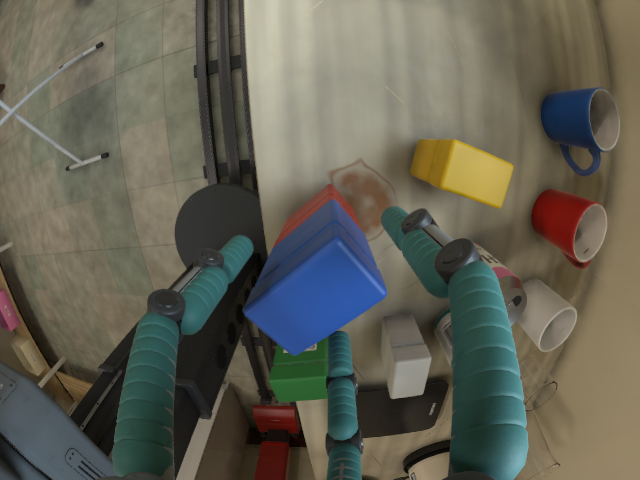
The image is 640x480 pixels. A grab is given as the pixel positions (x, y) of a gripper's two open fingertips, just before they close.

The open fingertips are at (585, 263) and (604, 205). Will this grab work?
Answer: No

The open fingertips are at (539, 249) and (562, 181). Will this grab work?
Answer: No

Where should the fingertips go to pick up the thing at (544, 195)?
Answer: [[564, 256], [586, 194]]

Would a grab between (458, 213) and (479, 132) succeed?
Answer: Yes

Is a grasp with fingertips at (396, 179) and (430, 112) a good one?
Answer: No

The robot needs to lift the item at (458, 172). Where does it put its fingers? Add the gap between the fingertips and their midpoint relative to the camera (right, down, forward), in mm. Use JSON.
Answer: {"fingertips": [[454, 203], [473, 139]], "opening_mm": 68, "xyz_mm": [141, -67, 243]}

